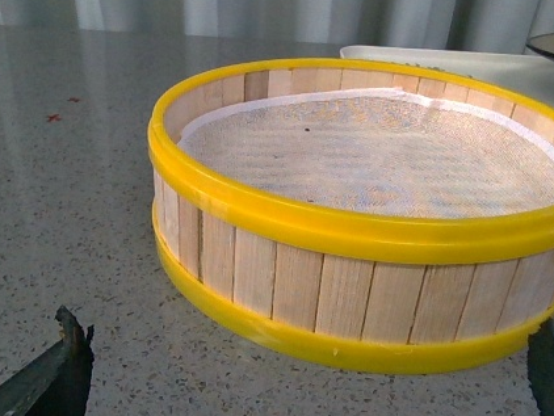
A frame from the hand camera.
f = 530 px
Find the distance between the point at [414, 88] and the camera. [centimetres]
~36.1 cm
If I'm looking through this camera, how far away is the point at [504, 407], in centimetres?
~19.4 cm
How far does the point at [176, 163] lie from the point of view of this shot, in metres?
~0.211 m
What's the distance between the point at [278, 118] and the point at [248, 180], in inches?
~3.3 in
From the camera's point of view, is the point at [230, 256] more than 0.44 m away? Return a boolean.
false
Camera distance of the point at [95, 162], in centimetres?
~35.5 cm
